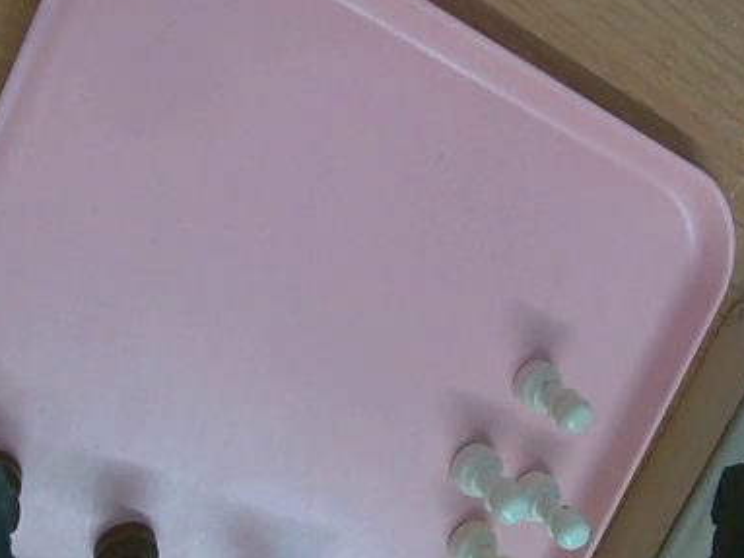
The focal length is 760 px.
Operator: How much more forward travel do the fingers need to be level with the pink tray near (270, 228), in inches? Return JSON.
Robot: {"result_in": 4.5}
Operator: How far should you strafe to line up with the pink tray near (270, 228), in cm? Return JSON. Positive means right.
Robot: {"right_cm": -2.4}
